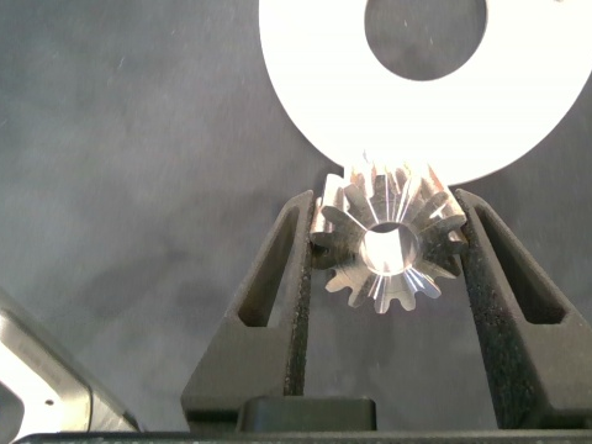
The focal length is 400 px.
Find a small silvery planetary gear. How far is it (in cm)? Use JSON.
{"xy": [380, 253], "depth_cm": 11.5}
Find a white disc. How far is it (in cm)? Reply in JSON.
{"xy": [465, 121], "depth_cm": 16.6}
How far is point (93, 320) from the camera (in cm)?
23.3
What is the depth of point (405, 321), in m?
0.206
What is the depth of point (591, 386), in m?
0.065
